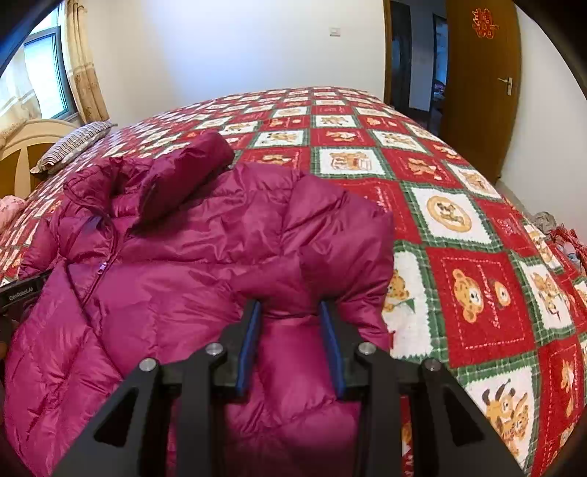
foreground pick, pixel (346, 154) vs pixel (396, 114)	pixel (346, 154)
depth reading for pixel (224, 278) (mm)	129
camera depth of pixel (209, 355) (mm)	69
pixel (185, 352) observed depth (mm)	94
nearer item, pixel (284, 328) vs the jacket at (191, 264)	pixel (284, 328)
pixel (142, 276) distance from lens (mm)	130
